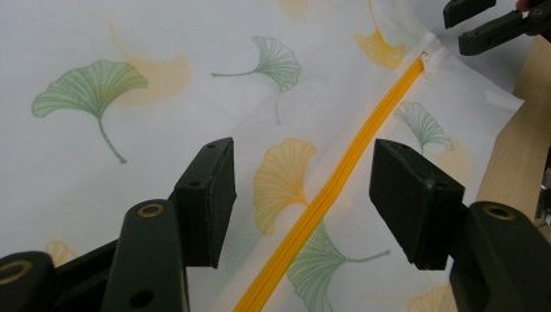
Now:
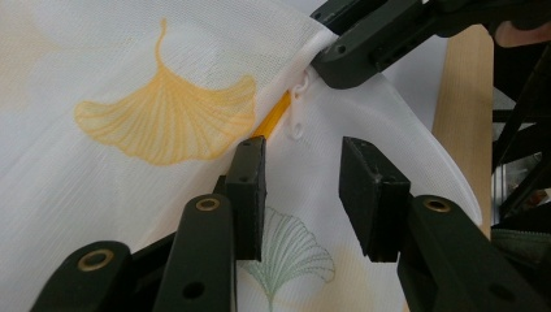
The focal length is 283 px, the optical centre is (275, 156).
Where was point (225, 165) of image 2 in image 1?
[399, 77]
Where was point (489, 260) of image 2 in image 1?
on the gripper
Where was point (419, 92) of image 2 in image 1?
[504, 78]
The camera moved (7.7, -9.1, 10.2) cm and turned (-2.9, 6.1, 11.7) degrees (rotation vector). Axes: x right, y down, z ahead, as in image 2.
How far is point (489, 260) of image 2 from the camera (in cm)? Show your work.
Same point in image 1: it moves with the camera, so can't triangulate
Estimated depth: about 5.2 cm
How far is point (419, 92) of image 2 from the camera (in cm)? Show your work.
Same point in image 1: (504, 78)
Lens distortion: small
Without the rotation = (504, 78) rotated by (2.9, -6.1, -11.7) degrees = (442, 29)
Parallax in y = 29 - 92 = -63 px
Pixels from centre = 29 - 156 = -127 px
Depth = (focal length * move down - pixels from centre * move ahead) / parallax = (283 * (-9.1) - (-127) * 10.2) / (-63) = (-2575.3 - (-1295.4)) / (-63) = -1279.9 / (-63) = 20.3 cm
